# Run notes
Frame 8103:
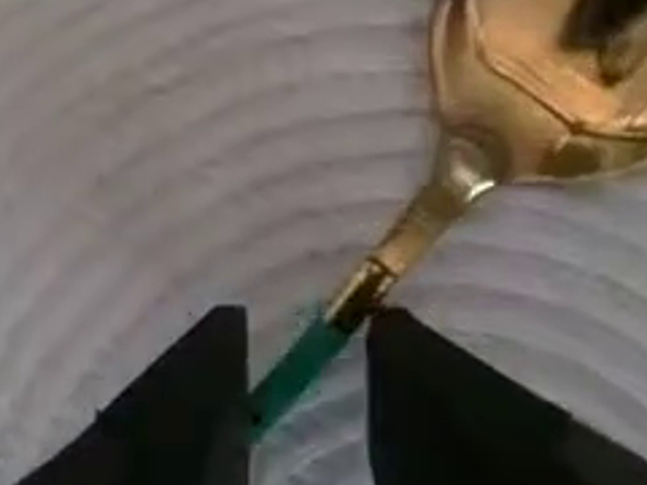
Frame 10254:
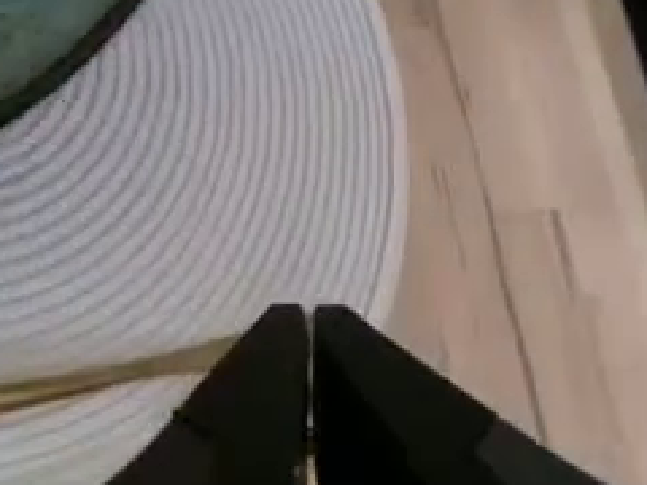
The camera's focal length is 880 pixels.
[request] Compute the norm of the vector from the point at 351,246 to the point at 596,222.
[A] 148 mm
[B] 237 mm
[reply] A
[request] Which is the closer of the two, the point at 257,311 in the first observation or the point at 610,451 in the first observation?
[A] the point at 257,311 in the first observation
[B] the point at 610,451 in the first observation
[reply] B
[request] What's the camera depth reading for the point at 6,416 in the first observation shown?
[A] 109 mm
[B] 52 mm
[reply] A
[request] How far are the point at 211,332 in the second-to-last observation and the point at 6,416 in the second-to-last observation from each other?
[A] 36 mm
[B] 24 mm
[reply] A
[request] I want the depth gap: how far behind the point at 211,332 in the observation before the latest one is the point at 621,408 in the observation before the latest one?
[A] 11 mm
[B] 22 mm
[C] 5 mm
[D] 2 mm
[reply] B
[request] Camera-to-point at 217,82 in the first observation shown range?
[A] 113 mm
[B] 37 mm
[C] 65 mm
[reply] A
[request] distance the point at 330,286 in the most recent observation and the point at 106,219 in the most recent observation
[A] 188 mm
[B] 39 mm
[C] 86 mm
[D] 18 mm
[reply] C
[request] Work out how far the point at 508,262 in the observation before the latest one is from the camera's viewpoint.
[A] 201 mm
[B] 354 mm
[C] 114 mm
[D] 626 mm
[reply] C
